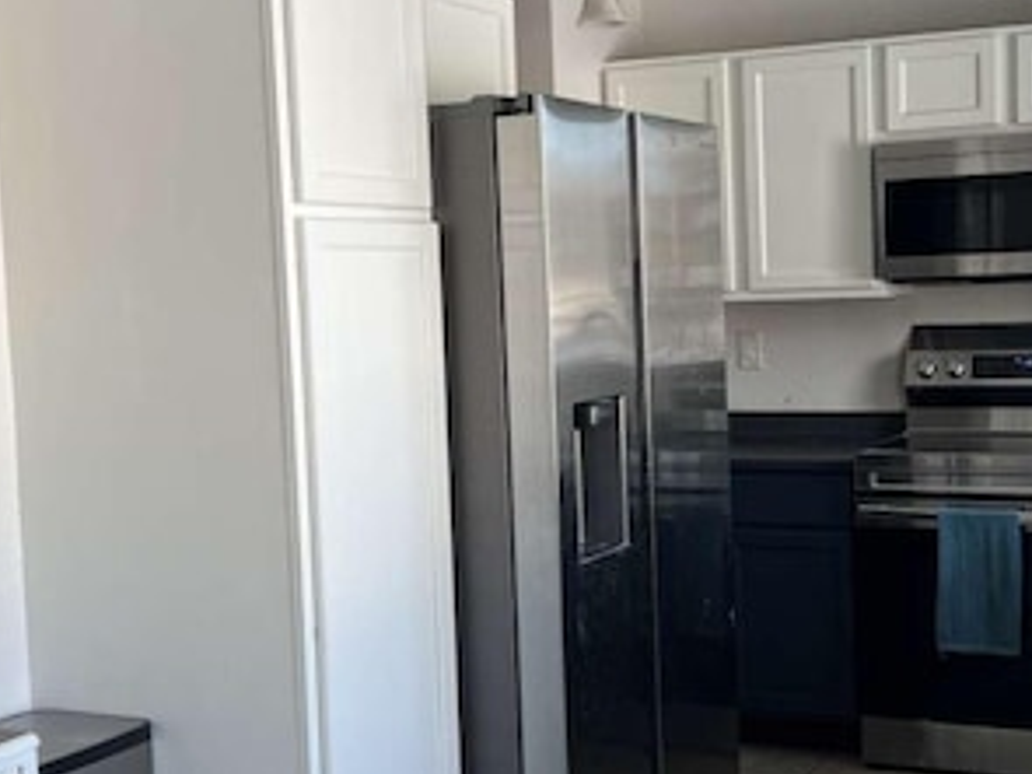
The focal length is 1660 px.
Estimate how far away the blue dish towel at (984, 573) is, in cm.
447.3
